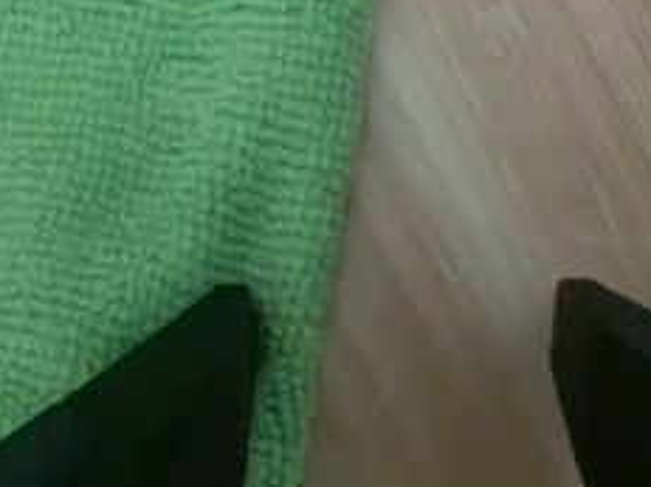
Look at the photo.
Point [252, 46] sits 0.109 m from the camera.
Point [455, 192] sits 0.107 m from the camera.
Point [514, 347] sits 0.104 m from the camera.
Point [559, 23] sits 0.109 m from the camera.
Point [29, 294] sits 0.107 m from the camera.
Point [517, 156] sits 0.107 m from the camera.
